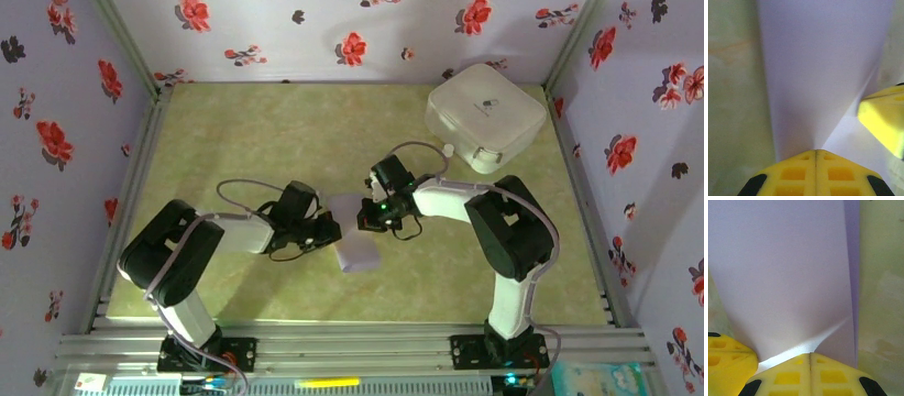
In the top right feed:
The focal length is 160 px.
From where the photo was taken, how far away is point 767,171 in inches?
2.66

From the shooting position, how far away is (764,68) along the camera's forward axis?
6.8 cm

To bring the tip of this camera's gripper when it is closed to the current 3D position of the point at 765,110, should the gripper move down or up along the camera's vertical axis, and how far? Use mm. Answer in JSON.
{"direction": "up", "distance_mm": 24}

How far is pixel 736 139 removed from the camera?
67 mm

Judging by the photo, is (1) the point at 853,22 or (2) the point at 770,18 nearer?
(2) the point at 770,18

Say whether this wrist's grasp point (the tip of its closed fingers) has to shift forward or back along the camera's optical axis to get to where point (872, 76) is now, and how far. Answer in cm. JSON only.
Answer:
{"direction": "forward", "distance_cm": 2.9}

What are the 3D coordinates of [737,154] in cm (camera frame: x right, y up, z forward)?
(-2.9, -2.3, 6.8)

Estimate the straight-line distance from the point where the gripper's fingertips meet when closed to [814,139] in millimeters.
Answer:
5

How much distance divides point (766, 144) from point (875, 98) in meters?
0.080

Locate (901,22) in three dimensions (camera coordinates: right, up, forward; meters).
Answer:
(0.086, 0.068, 0.138)

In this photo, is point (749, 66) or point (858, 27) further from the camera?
point (858, 27)

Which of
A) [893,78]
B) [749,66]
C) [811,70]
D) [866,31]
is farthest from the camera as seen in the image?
[893,78]

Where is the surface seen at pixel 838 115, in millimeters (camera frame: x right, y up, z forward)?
(21, -12, 106)

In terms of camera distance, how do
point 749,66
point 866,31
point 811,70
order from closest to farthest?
point 749,66
point 811,70
point 866,31

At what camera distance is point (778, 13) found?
6.7cm

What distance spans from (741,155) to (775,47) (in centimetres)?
4.8

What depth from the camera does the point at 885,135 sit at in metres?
0.098

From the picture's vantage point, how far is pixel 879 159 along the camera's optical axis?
0.167 m

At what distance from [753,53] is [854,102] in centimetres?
7.9

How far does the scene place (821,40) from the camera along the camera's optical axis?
0.278ft

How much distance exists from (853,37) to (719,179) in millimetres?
102

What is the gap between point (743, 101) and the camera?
0.065 metres

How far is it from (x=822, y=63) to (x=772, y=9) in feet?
0.119

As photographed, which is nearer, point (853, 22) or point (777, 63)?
point (777, 63)

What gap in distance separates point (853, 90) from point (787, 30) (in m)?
0.064

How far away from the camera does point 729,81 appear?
6.1cm

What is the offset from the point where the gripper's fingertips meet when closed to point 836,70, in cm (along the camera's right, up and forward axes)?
(1.2, 4.6, 0.1)
